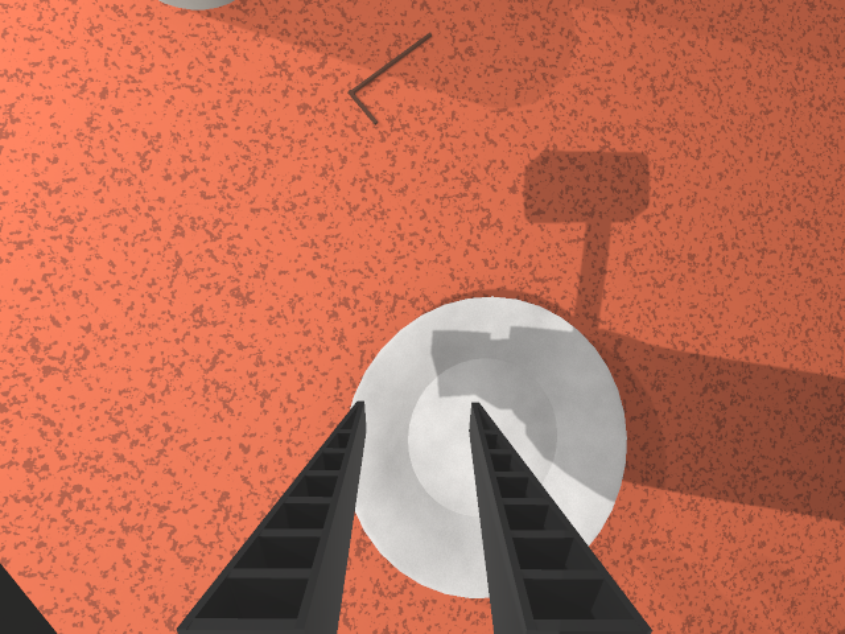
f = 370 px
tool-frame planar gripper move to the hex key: 25 millimeters left, then 128 millimeters up
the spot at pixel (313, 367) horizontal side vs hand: left
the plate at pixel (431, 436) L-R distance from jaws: 7 millimeters right
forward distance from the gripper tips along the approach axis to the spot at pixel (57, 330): 70 millimeters
